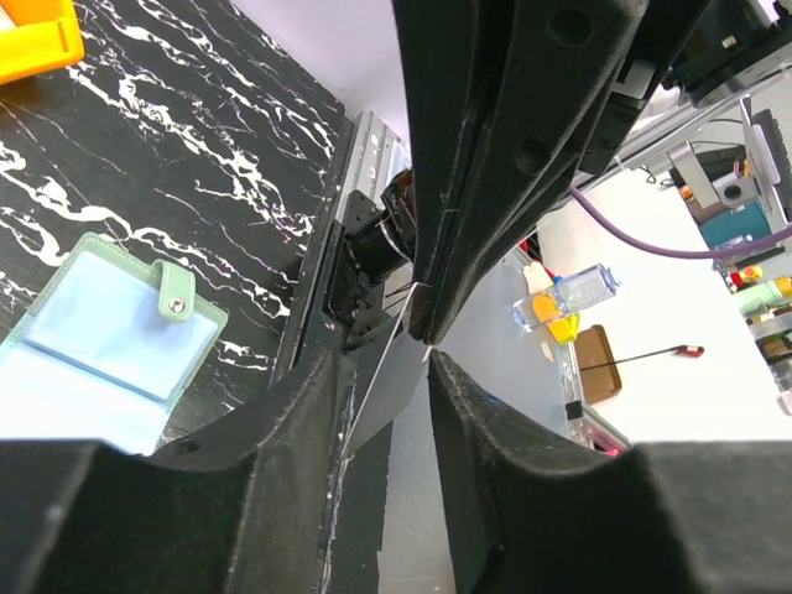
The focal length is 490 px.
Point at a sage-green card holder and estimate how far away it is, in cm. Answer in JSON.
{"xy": [105, 352], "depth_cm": 29.7}
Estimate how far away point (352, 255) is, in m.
0.530
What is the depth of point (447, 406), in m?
0.098
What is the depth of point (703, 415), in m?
2.039
